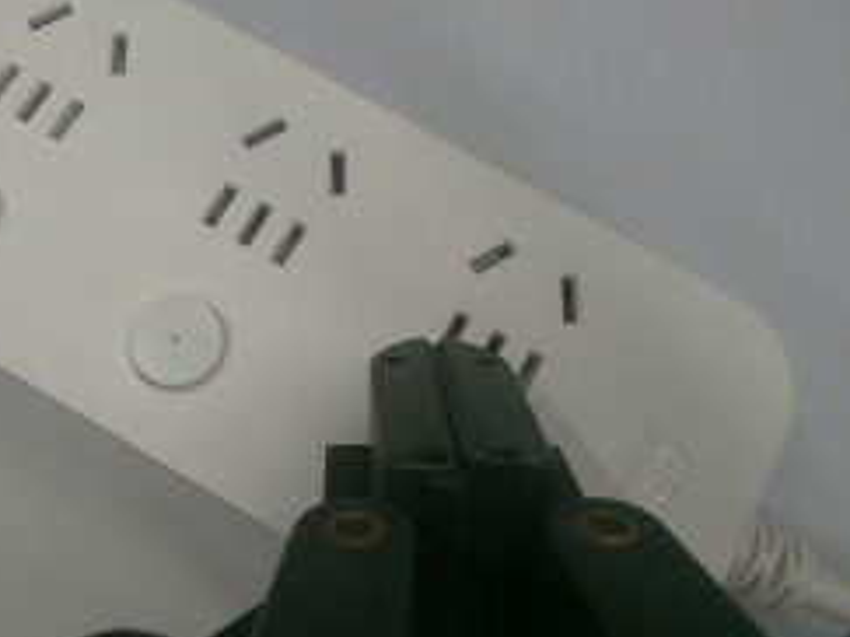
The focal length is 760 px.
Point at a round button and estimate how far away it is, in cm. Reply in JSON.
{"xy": [176, 334], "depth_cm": 11.5}
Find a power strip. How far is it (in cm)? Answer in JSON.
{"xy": [141, 208], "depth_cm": 12.0}
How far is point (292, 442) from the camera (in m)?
0.113
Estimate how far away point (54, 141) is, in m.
0.122
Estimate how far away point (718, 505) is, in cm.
11.2
